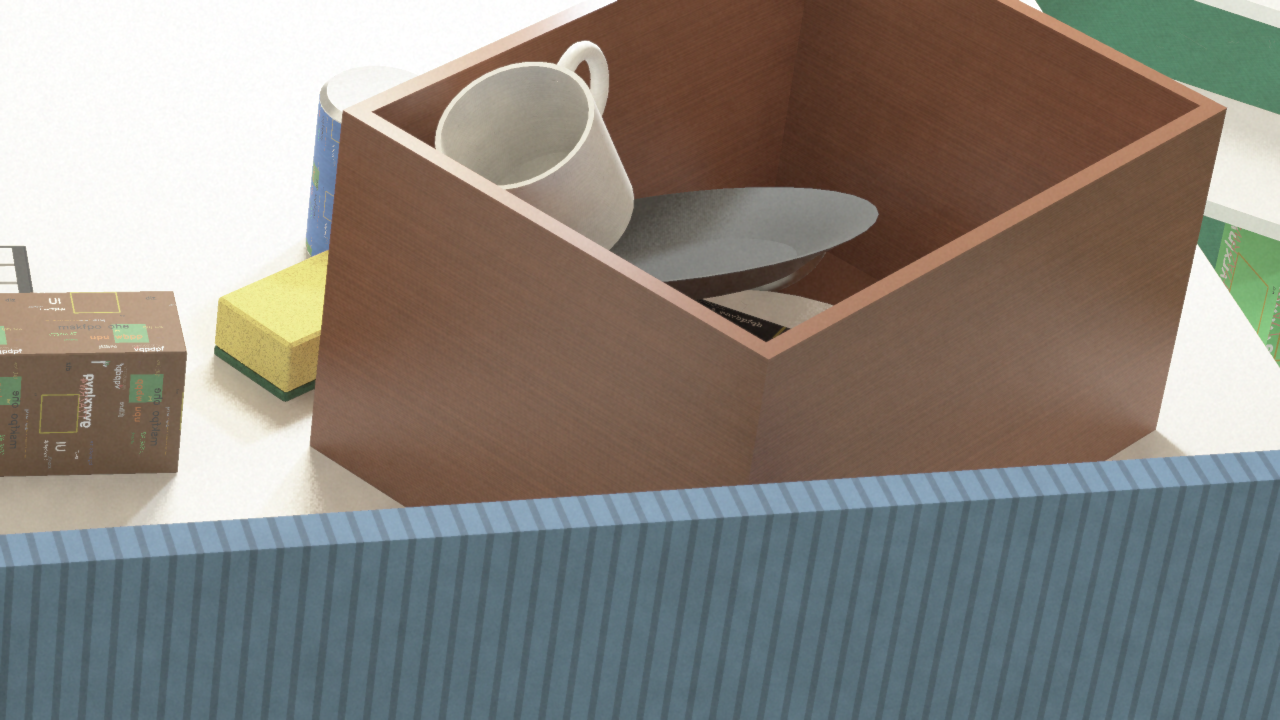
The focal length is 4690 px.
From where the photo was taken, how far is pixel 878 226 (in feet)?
9.236

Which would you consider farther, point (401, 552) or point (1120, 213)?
point (1120, 213)

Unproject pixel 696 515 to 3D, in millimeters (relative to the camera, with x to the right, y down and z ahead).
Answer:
(22, 61, 1828)

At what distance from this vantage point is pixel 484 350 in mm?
2493

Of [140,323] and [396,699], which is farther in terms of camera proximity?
[140,323]

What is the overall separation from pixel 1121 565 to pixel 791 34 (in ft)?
3.090

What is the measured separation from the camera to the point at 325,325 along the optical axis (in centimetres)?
257.5

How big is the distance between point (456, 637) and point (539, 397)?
25.85 inches

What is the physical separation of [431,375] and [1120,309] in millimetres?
397

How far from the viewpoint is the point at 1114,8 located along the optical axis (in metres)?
4.828

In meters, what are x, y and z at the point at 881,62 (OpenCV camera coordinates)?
(0.142, -0.175, 2.766)

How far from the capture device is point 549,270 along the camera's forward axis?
2.436 m

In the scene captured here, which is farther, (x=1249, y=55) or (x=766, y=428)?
(x=1249, y=55)

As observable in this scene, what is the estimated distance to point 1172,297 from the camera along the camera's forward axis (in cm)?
267.4

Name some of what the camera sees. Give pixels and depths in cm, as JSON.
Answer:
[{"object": "mug", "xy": [545, 141], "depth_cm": 256.3}]

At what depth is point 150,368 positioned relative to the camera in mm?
2541

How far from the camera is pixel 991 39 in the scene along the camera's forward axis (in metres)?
2.701

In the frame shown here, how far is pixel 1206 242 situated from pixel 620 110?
1.860m
